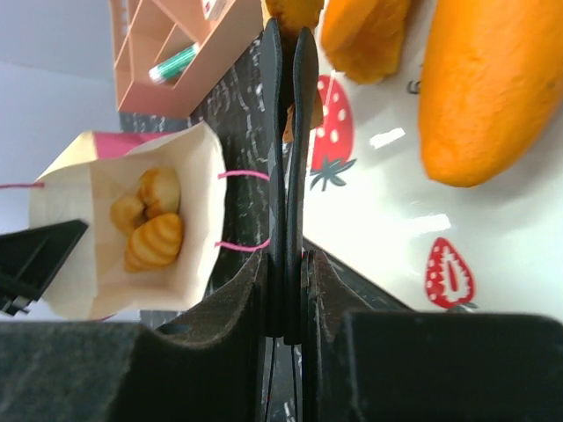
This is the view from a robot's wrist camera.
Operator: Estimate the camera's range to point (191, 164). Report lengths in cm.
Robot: 47.0 cm
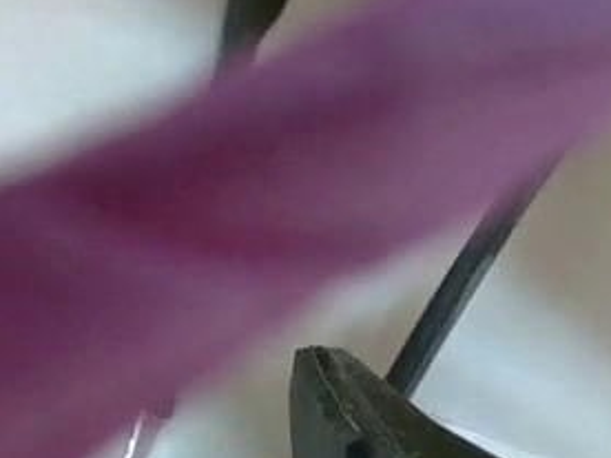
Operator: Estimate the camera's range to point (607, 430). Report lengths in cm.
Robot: 19.8 cm
